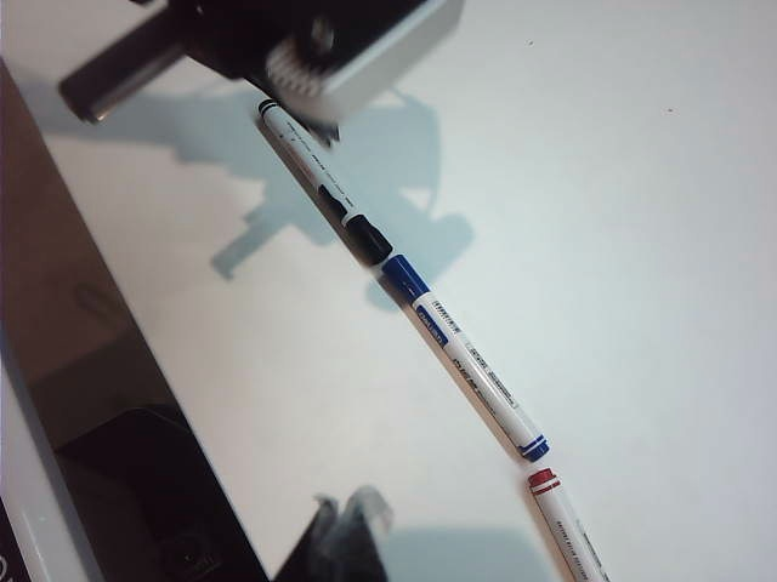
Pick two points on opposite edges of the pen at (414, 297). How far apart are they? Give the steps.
Actual size: about 29.8 cm
Edges: (263, 102), (538, 457)
Size in the image = sqrt((538 - 263)^2 + (457 - 102)^2) = 449 px
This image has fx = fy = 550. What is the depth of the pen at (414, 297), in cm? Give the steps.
Depth = focal length * actual size / size in the image = 550 * 29.8 / 449 = 36.5 cm
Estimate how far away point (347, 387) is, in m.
0.324
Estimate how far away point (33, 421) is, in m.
0.322
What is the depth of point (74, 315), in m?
1.140
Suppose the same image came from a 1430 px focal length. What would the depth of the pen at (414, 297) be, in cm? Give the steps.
Depth = focal length * actual size / size in the image = 1430 * 29.8 / 449 = 94.9 cm
